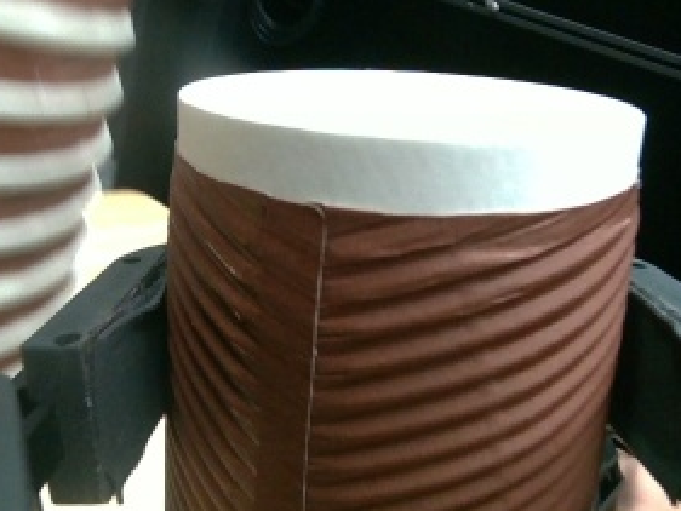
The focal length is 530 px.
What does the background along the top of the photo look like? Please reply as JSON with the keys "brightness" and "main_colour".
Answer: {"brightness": "dark", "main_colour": "black"}
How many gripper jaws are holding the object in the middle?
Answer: Two black jaws are holding it, one on each side.
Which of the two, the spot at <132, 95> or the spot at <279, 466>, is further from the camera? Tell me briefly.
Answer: That's the spot at <132, 95>.
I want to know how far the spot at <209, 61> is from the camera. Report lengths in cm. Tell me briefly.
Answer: Looks like 141.9cm.
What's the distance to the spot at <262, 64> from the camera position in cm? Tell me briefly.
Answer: It's 142.8cm away.
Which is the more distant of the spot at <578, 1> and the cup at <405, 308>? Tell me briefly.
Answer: The spot at <578, 1> is the more distant one.
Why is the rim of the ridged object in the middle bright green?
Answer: The rim isn't green; it's white.
